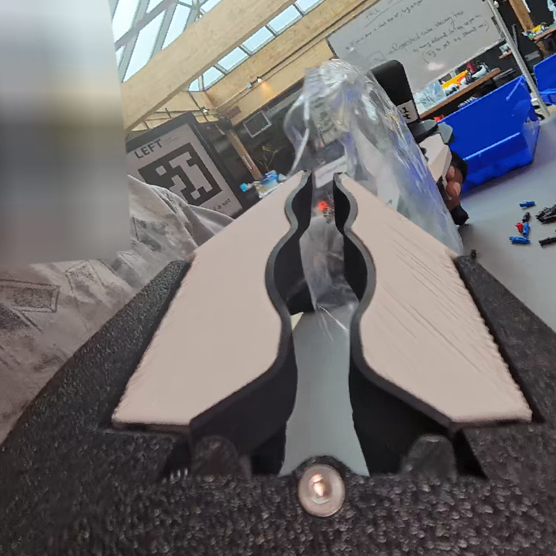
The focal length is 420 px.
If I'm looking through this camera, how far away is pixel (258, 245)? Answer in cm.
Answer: Pixel (258, 245) sits about 10.0 cm away.
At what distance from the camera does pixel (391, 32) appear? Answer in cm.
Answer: Approximately 232.6 cm.
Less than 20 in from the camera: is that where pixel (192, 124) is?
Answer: no
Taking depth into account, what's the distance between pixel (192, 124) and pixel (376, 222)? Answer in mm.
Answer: ~1079 mm
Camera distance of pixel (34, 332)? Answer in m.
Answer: Its depth is about 0.347 m.
